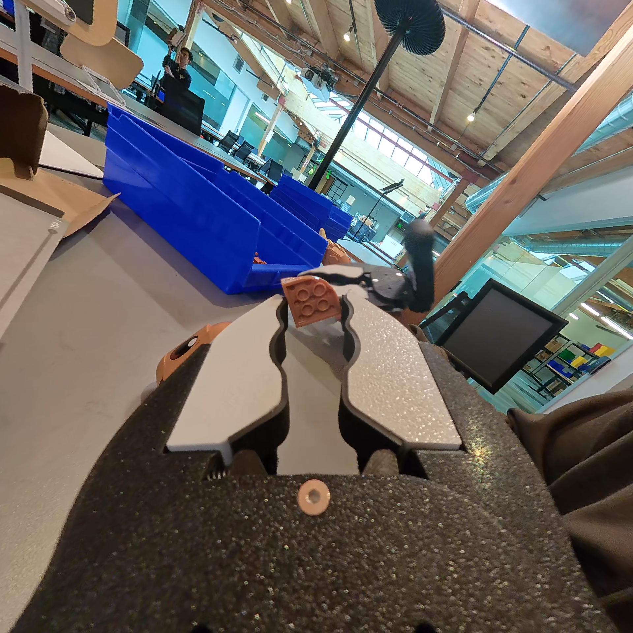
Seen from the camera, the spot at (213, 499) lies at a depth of 4.9 centimeters.
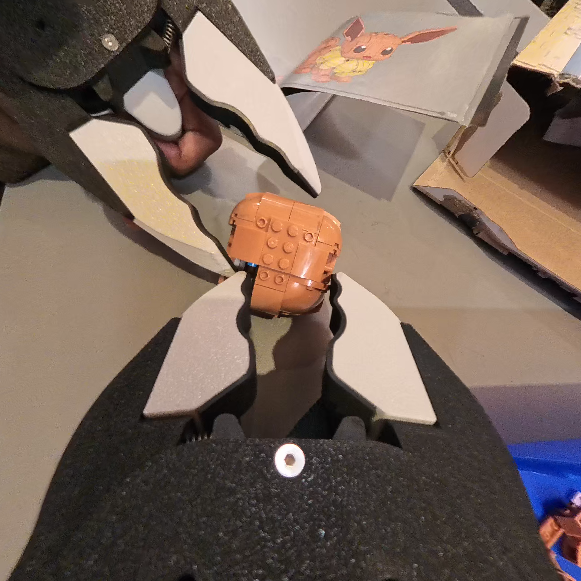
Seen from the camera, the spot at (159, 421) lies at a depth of 6.0 centimeters.
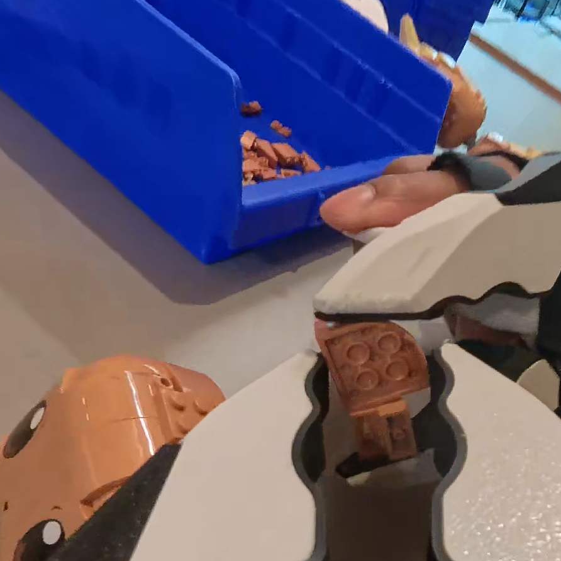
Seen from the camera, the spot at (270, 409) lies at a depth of 10.1 centimeters.
